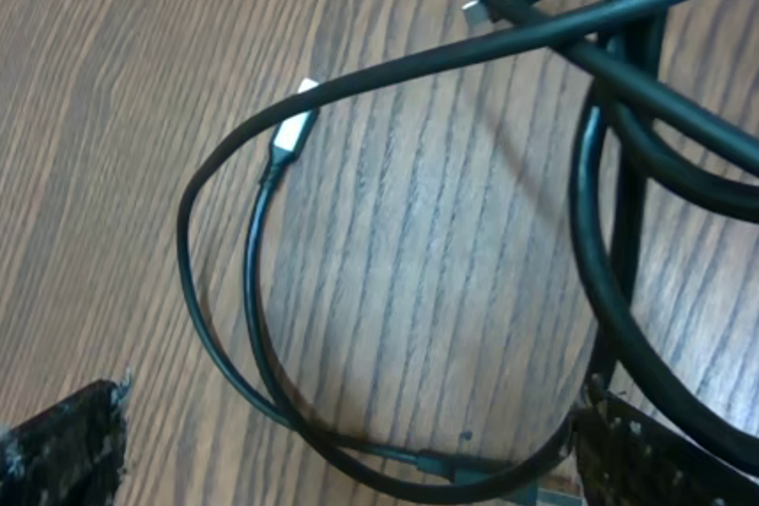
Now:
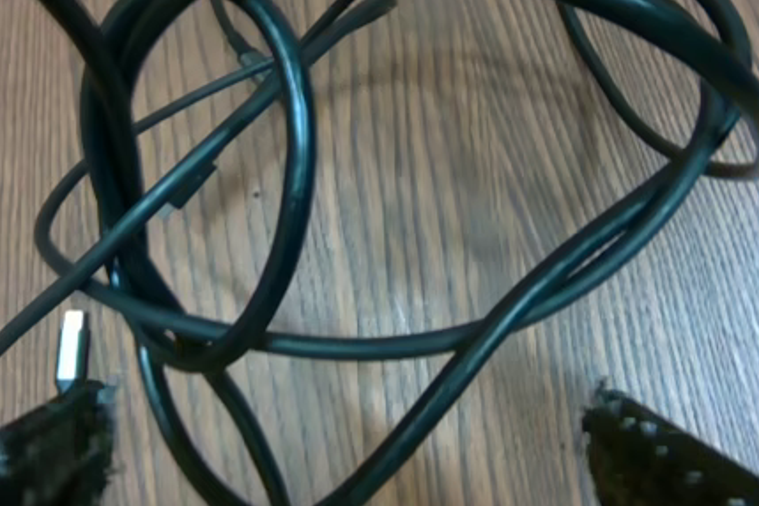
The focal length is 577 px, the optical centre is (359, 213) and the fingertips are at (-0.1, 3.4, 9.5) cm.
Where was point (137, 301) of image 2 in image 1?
[634, 70]
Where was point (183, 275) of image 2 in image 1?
[442, 93]
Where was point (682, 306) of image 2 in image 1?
out of view
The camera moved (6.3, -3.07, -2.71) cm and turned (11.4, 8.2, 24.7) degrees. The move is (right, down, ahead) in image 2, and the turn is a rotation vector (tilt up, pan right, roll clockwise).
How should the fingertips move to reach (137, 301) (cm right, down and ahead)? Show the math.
Match in image 1: (634, 70)
Lens distortion: small
Corrected for the turn = (634, 70) rotated by (-11.4, -8.2, -24.7) degrees = (479, 113)
Shift in x = 479 − 137 = 342 px
Pixels from centre = 479 − 359 = 120 px
Depth = (focal length × move right − pixels from centre × move ahead) ÷ shift = (577 × 6.3 − 120 × (-2.71)) ÷ 342 = (3635.1 − (-325.2)) ÷ 342 = 3960.3 ÷ 342 = 11.6 cm
Right of the camera = (x − centre x) × depth ÷ focal length = (137 − 359) × 11.6 ÷ 577 = -4.5 cm
Down from the camera = (y − centre y) × depth ÷ focal length = (301 − 213) × 11.6 ÷ 577 = 1.8 cm
From the fingertips = (right, down, depth) − fingertips = (-4.5, 1.8, 11.6) − (-0.1, 3.4, 9.5) = (-4.4, -1.6, 2.1) cm
Would the fingertips close on that exact spot? no
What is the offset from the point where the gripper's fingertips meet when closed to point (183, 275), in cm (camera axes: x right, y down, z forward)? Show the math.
Match in image 1: (442, 93)
Lens distortion: small
Corrected for the turn = (442, 93) rotated by (-11.4, -8.2, -24.7) degrees = (328, 201)
Shift in x = 328 − 183 = 145 px
Pixels from centre = 328 − 359 = -31 px
Depth = (focal length × move right − pixels from centre × move ahead) ÷ shift = (577 × 6.3 − (-31) × (-2.71)) ÷ 145 = (3635.1 − 84.01) ÷ 145 = 3551.09 ÷ 145 = 24.5 cm
Right of the camera = (x − centre x) × depth ÷ focal length = (183 − 359) × 24.5 ÷ 577 = -7.5 cm
Down from the camera = (y − centre y) × depth ÷ focal length = (275 − 213) × 24.5 ÷ 577 = 2.6 cm
From the fingertips = (right, down, depth) − fingertips = (-7.5, 2.6, 24.5) − (-0.1, 3.4, 9.5) = (-7.4, -0.8, 15.0) cm
Would the fingertips close on that exact spot? no
